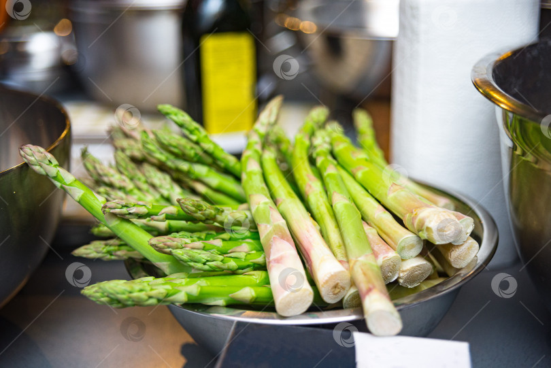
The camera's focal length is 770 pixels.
What would a ruler say the yellow label on bottle at <228, 81> is, lengthwise in cm? No need to be exact. Digits only. Answer: 12
Would the yellow label on bottle at <228, 81> make it through a 9 cm-wide passage? Answer: Yes
How far should the jaws open to grab the asparagus spear at <273, 225> in cm? No need to be exact. Digits only. Answer: 2
The asparagus spear at <273, 225> is how far from the camera in cm? No need to be exact. Digits only. Answer: 53
Depth of the yellow label on bottle at <228, 81> from the viewer in cm? No need to be exact. Digits only. Answer: 92
